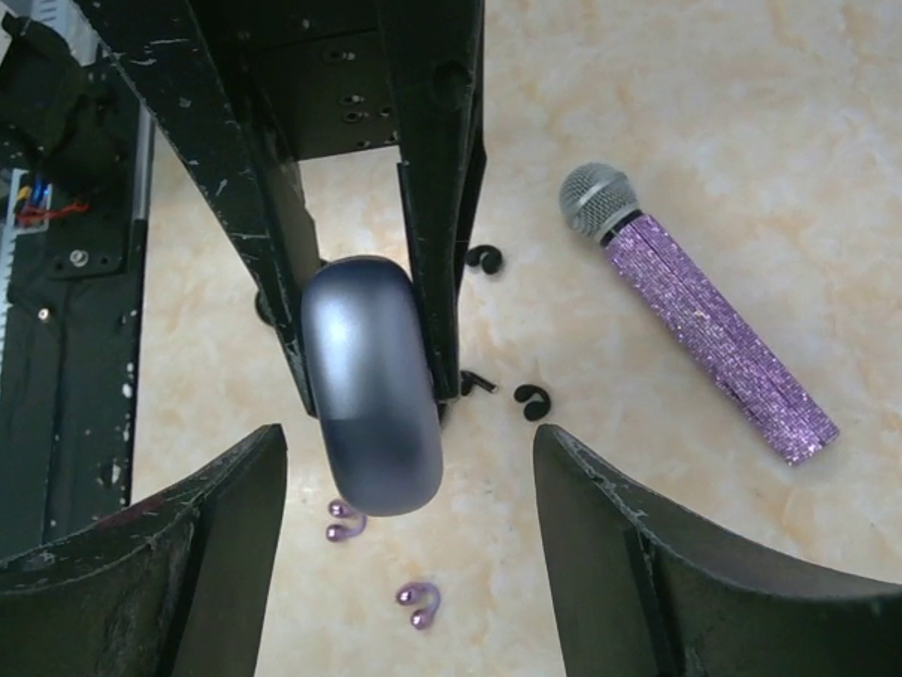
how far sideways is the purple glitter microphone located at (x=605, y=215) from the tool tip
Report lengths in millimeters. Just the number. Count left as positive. -124
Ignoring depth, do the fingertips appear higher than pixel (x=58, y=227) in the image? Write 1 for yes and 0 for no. 0
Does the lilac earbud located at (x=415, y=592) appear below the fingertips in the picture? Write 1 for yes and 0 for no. 1
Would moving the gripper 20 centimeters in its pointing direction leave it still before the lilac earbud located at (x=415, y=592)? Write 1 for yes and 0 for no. 0
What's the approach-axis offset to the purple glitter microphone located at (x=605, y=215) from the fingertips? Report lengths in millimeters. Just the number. 267
